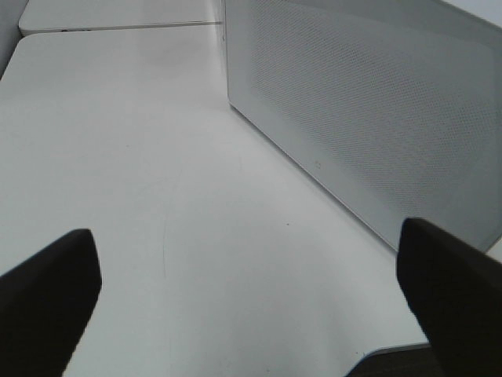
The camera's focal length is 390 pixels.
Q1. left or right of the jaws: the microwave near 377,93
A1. Right

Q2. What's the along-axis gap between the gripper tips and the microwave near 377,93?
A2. 8.8 inches

